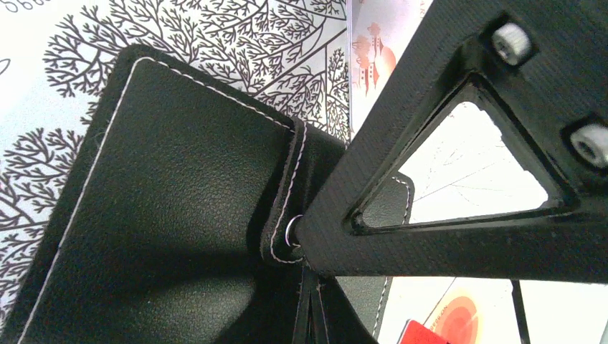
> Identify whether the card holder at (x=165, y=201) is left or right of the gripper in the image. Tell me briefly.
Left, no doubt.
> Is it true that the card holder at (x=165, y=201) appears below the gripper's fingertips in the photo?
No.
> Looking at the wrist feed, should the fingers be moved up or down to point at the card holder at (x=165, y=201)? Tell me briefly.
Up.
